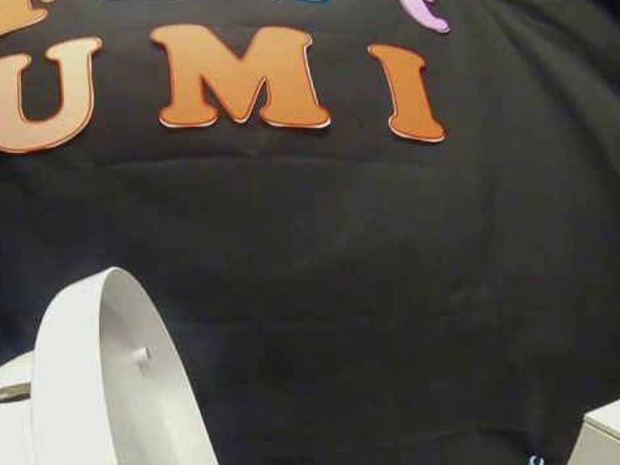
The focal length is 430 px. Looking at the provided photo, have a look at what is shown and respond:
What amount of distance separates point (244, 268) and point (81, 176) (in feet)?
1.36

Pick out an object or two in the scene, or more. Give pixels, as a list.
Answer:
- toilet lid [107,405]
- flush button [9,392]

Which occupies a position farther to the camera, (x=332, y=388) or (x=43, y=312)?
(x=332, y=388)

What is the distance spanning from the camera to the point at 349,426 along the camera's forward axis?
35.95 inches

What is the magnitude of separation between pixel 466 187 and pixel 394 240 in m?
0.28

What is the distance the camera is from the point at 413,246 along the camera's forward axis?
0.98 meters

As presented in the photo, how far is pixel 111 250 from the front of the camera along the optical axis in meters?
0.82

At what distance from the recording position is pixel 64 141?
81.8 cm

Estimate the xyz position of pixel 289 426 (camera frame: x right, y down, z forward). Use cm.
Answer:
(-2.4, 49.1, 87.8)

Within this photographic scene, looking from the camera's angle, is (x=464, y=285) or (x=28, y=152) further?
(x=464, y=285)

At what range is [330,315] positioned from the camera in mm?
913

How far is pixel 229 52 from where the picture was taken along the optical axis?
0.92m

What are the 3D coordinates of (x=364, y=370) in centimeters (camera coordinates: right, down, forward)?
(13.8, 34.0, 92.7)

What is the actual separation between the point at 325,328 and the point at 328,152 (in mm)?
436

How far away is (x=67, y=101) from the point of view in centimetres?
82.4

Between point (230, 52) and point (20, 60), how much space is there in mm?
497

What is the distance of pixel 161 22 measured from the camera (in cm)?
89.4
